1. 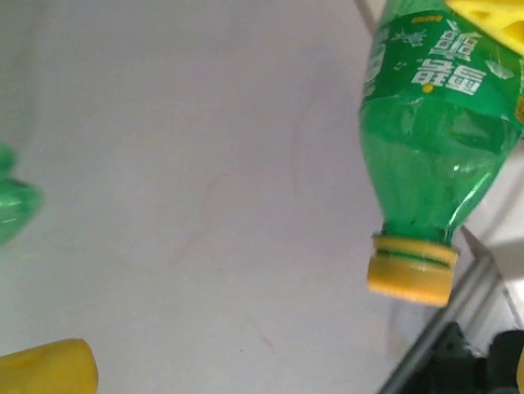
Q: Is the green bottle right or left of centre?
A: Right.
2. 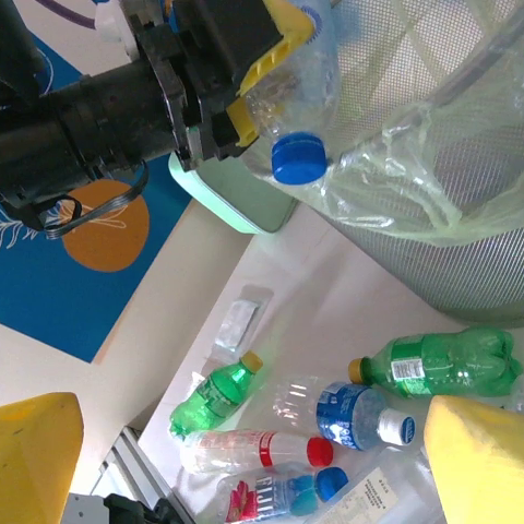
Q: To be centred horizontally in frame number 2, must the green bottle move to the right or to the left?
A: Left.
